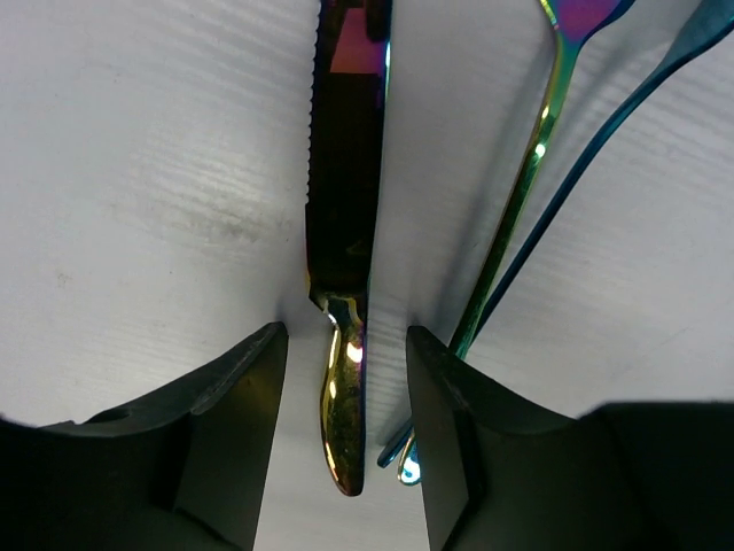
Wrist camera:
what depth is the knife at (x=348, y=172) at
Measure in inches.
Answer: Roughly 4.6 inches.
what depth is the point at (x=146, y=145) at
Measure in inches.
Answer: Roughly 4.6 inches.
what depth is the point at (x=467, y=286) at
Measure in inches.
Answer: Roughly 5.4 inches.
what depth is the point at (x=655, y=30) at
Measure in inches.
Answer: Roughly 3.9 inches.
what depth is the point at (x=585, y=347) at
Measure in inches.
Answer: Roughly 5.9 inches.
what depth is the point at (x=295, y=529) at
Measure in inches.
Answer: Roughly 8.6 inches.
